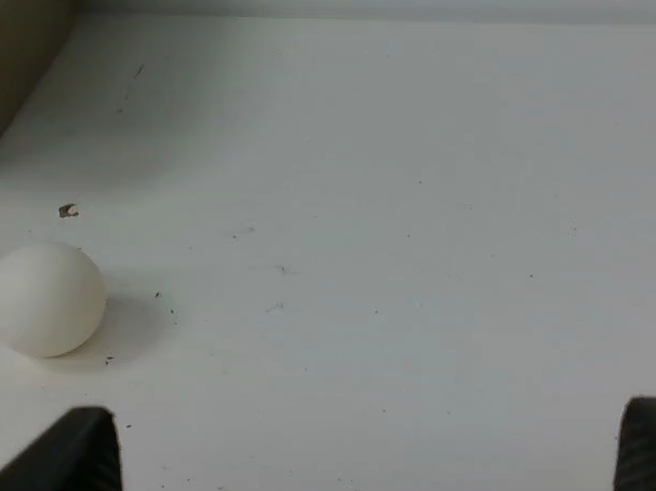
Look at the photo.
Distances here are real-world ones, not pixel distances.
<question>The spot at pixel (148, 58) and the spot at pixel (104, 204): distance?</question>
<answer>142 mm</answer>
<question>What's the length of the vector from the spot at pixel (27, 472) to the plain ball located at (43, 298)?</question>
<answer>244 mm</answer>
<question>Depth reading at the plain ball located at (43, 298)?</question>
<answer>333 mm</answer>
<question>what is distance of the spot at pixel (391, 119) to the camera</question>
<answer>487 mm</answer>
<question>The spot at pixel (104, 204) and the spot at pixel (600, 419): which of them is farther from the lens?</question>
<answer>the spot at pixel (104, 204)</answer>
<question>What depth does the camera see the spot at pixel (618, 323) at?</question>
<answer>363 mm</answer>
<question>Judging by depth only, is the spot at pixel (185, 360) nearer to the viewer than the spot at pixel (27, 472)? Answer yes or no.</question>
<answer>no</answer>
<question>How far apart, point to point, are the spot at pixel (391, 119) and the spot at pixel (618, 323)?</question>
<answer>172 mm</answer>
